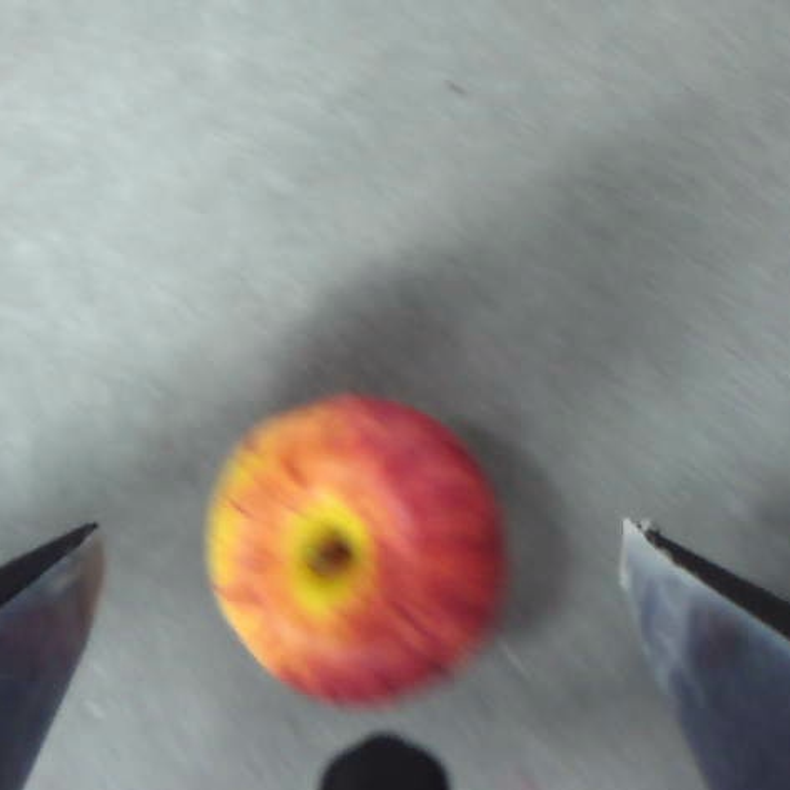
**Question:** What's the camera's distance to the apple?
A) 6.5 inches
B) 31.4 inches
C) 14.3 inches
D) 3.0 inches
**Answer:** A)

**Question:** need width of the apple
A) 4.9 inches
B) 1.5 inches
C) 8.7 inches
D) 2.7 inches
**Answer:** D)

